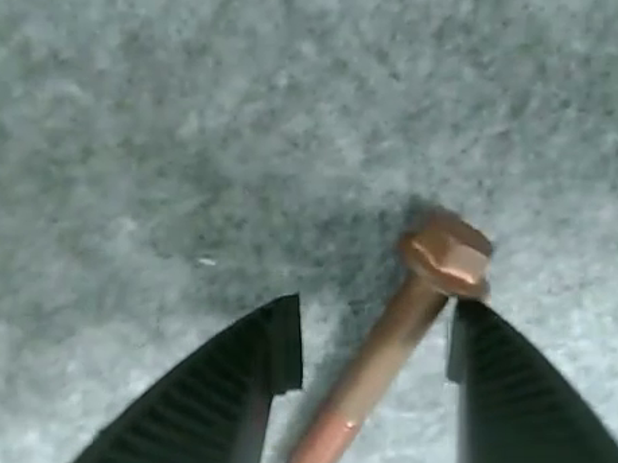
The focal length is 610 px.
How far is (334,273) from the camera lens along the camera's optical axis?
128 millimetres

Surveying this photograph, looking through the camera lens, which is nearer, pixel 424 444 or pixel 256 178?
pixel 256 178

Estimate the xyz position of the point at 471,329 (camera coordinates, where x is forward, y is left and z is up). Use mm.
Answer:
(112, -30, -18)

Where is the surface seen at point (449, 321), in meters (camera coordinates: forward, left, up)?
(0.134, -0.031, -0.020)

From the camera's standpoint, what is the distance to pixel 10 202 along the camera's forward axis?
114mm

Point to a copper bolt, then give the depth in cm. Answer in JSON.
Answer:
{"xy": [384, 357], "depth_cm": 13.1}

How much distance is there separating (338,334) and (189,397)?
0.04 metres

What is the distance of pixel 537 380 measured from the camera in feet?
0.31

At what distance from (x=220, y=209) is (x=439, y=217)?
45 millimetres

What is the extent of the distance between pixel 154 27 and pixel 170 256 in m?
0.04

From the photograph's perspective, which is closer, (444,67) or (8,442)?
(444,67)

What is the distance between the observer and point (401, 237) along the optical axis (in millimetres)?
126

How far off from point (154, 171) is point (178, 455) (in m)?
0.05

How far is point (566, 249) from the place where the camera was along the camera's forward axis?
13.2 centimetres

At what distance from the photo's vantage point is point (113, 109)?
109mm

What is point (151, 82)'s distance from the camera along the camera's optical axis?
0.11m

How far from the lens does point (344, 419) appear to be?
0.446 feet

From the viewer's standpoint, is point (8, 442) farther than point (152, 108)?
Yes
